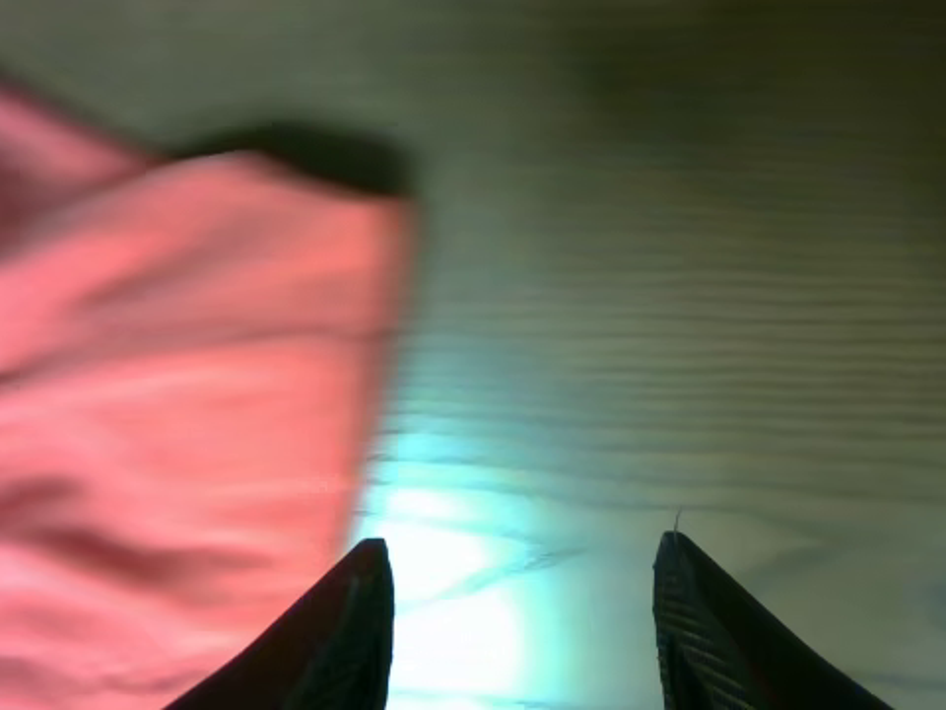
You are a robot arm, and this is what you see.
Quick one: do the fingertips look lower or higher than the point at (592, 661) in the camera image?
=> higher
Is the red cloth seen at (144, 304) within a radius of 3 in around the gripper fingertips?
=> no
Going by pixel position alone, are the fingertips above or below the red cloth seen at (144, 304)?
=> below
